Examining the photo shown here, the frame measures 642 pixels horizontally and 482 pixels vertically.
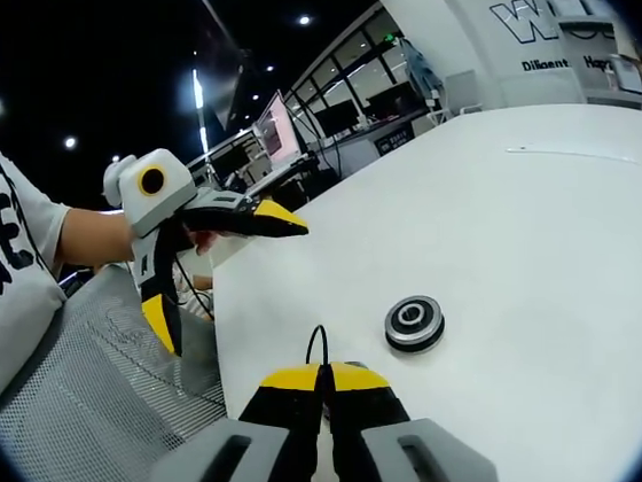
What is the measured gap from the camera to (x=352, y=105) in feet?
8.110

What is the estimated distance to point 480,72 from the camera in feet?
4.732

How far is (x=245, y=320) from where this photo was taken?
29.8 cm

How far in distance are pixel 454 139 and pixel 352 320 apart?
0.613 m

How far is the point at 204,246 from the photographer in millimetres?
267

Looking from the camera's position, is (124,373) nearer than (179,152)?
Yes

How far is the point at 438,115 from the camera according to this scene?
197.0 centimetres

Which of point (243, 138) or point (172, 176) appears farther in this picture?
point (243, 138)

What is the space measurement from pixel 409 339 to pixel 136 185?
0.249 metres

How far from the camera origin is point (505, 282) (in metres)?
0.150

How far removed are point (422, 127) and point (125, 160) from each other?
249.9 centimetres

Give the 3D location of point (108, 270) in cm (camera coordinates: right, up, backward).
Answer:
(-31.1, -4.0, -25.2)

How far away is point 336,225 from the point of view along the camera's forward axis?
0.434 m

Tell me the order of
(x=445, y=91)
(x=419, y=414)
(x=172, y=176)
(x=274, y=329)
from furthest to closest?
(x=445, y=91)
(x=274, y=329)
(x=172, y=176)
(x=419, y=414)

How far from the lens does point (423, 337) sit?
139 millimetres

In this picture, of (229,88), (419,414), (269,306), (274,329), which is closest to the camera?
(419,414)

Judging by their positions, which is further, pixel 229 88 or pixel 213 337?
pixel 229 88

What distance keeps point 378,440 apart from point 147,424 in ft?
1.006

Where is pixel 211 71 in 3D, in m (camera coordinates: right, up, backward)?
(-0.383, 0.607, -0.643)

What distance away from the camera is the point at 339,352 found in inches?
7.21

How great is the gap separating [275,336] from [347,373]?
0.168 metres

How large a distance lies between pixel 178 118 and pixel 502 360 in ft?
15.076

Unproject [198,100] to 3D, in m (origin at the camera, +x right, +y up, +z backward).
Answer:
(-1.860, 2.189, -2.943)
